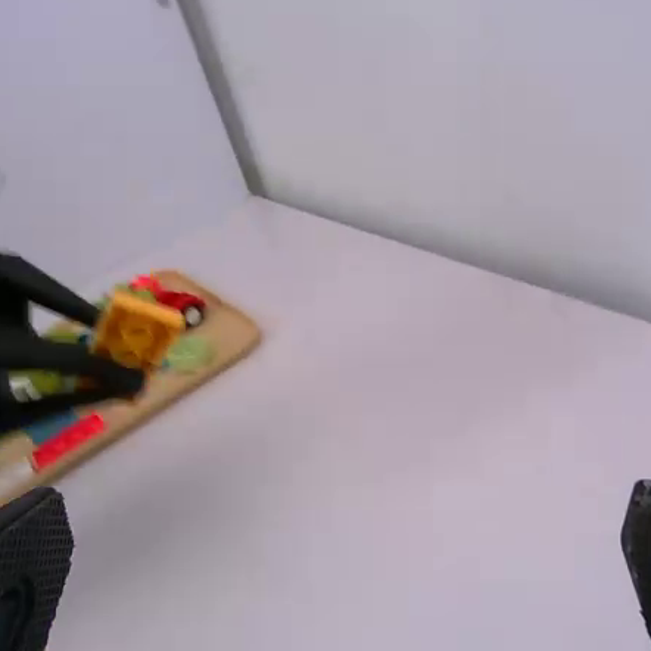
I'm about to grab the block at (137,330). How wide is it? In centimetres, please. roughly 3.1 centimetres
